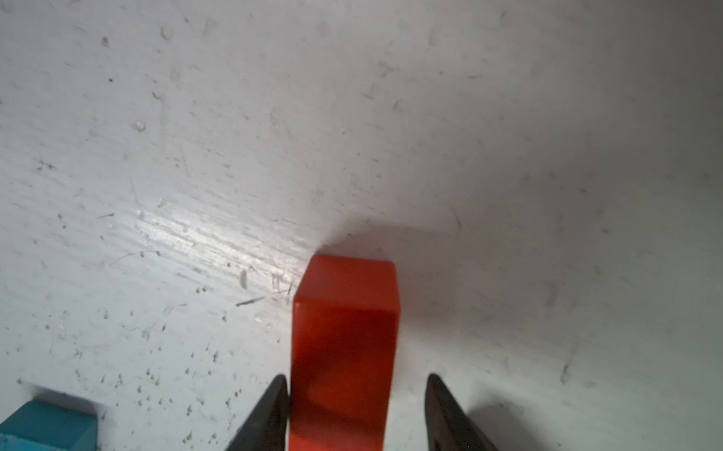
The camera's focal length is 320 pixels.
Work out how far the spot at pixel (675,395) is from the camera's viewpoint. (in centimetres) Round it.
about 12 cm
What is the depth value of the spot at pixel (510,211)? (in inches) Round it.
about 4 in
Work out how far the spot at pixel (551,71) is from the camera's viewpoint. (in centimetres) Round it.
about 9 cm
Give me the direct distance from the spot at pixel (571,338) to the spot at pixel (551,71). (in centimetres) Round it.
about 9 cm
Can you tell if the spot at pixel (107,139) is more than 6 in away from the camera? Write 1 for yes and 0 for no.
0
